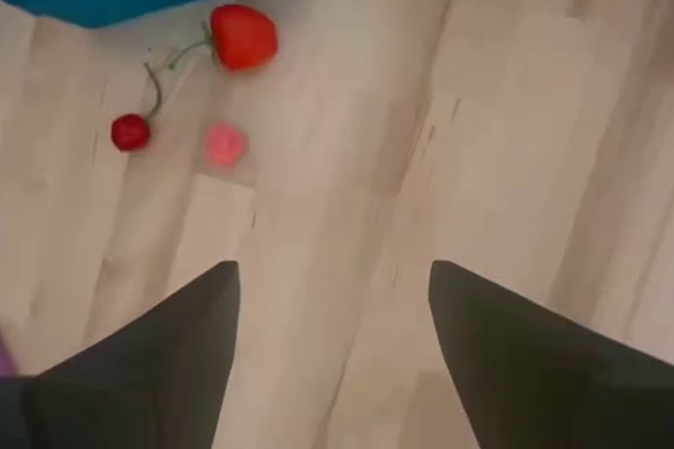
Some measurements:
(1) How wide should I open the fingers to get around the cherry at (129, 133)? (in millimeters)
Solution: I'd estimate 26 mm.
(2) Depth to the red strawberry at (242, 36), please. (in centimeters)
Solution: Its depth is about 27.9 cm.
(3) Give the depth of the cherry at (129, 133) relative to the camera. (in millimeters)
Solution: I'd estimate 305 mm.
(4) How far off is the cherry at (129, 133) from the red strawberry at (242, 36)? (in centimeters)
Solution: It's about 10.0 cm.
